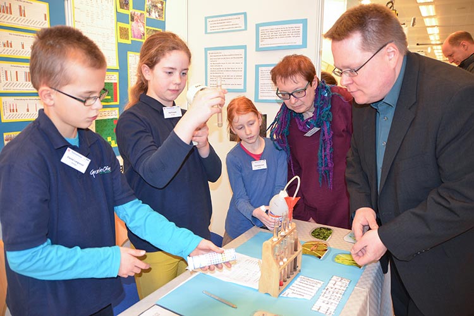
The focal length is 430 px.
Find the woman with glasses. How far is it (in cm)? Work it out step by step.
Location: (314, 139)
Opposite edges: (297, 55), (329, 224)
Size in the image = sqrt((329 - 297)^2 + (224 - 55)^2) = 172 px
Physical size: about 68.9 cm
Distance = focal length * physical size / size in the image = 430 * 68.9 / 172 = 172.3 cm
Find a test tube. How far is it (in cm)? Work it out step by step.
Location: (219, 87)
Opposite edges: (218, 76), (220, 126)
Size in the image = sqrt((220 - 218)^2 + (126 - 76)^2) = 50 px
Physical size: about 16.0 cm
Distance = focal length * physical size / size in the image = 430 * 16.0 / 50 = 137.6 cm
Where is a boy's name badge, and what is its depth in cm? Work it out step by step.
Location: (75, 160)
Opposite edges: (64, 154), (86, 166)
Size in the image = sqrt((86 - 64)^2 + (166 - 154)^2) = 25 px
Physical size: about 6.5 cm
Distance = focal length * physical size / size in the image = 430 * 6.5 / 25 = 111.8 cm
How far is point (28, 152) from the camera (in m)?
1.010
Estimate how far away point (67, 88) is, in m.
1.054
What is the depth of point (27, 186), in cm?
98.4
